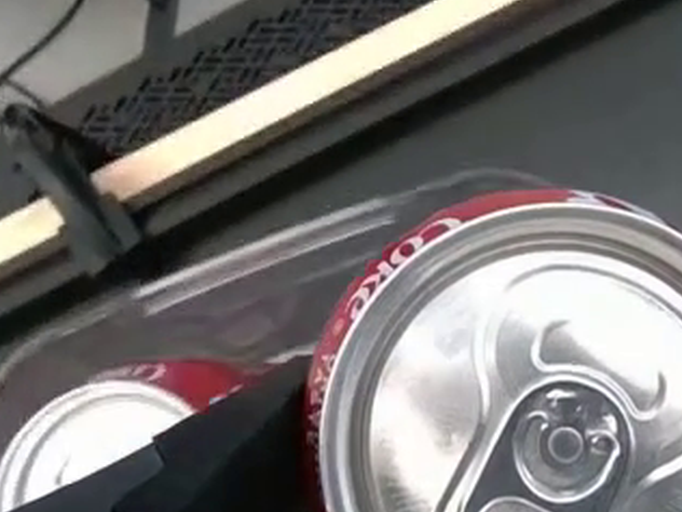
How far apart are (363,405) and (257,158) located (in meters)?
0.223

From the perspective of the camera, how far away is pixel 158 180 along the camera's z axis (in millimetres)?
297

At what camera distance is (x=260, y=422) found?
83 millimetres

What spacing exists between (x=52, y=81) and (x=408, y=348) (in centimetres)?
141.6

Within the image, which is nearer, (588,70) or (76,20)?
(588,70)

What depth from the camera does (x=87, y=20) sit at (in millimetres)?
1366

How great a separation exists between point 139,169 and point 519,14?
166 millimetres

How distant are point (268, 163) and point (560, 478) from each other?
0.232 metres

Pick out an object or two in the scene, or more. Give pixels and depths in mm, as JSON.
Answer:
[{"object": "red can", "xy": [555, 446], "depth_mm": 77}]

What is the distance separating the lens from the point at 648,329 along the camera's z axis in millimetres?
78

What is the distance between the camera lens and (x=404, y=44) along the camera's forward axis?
285 millimetres

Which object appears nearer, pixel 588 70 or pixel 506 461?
pixel 506 461

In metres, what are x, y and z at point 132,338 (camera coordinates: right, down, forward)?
(-0.084, 0.034, 0.312)

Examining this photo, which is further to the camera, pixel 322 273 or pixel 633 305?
pixel 322 273

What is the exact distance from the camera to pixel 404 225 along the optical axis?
29.1cm

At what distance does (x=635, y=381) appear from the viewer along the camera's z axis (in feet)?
0.252

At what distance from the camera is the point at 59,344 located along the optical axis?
318 mm

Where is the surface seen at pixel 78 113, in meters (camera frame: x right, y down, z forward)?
(-0.220, -0.122, 0.657)
